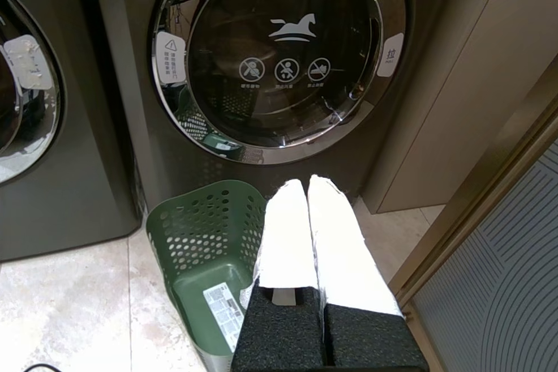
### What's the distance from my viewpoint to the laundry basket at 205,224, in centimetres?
approx. 93.7 centimetres

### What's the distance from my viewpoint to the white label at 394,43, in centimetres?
approx. 75.5 centimetres

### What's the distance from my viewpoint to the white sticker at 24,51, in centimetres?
approx. 62.4 centimetres

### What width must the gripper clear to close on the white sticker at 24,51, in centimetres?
approx. 6.0 centimetres

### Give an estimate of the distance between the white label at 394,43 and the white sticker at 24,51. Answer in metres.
approx. 0.698 metres

